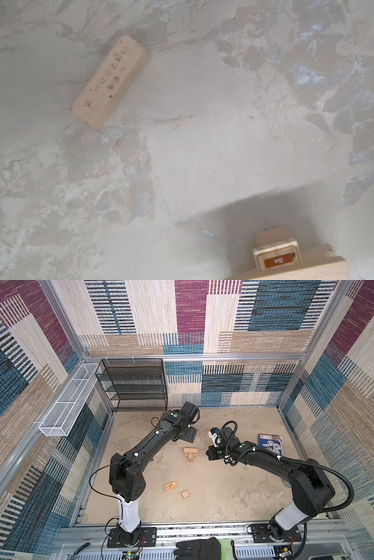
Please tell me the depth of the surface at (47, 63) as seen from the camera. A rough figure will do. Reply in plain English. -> Maybe 31cm.
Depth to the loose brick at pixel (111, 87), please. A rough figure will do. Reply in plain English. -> Estimated at 28cm.
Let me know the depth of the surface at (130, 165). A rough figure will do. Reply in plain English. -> Somewhere near 29cm.
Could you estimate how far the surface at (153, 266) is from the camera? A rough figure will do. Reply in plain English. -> Roughly 27cm from the viewpoint.
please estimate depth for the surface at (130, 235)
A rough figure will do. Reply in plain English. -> About 28cm from the camera.
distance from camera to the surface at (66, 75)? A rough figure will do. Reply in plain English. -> The depth is 31cm.
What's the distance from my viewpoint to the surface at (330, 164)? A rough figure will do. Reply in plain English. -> Roughly 26cm from the viewpoint.
